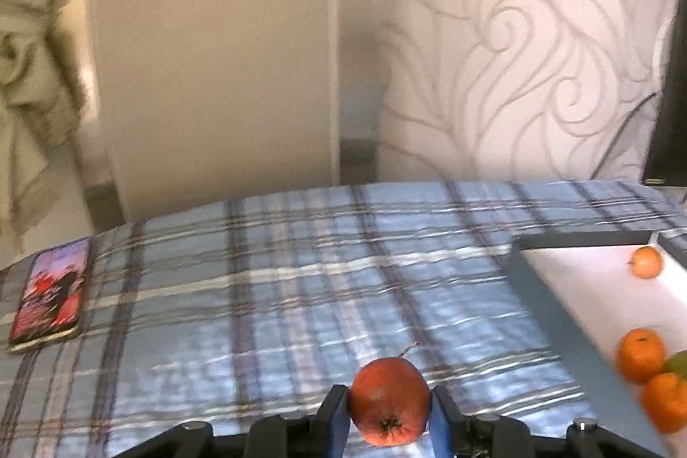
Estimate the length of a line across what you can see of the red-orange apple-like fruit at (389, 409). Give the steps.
Actual span ~ 3.1 cm
Edges: (389, 357), (389, 447)
Span in the image = 447 - 357 = 90 px
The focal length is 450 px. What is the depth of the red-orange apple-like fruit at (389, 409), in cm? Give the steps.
Distance from the camera = focal length * actual span / span in the image = 450 * 3.1 / 90 = 15.5 cm
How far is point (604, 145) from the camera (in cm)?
67.3
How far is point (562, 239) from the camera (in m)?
0.368
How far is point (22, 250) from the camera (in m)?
0.373
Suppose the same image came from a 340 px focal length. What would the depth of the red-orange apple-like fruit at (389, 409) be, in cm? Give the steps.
Distance from the camera = focal length * actual span / span in the image = 340 * 3.1 / 90 = 11.7 cm
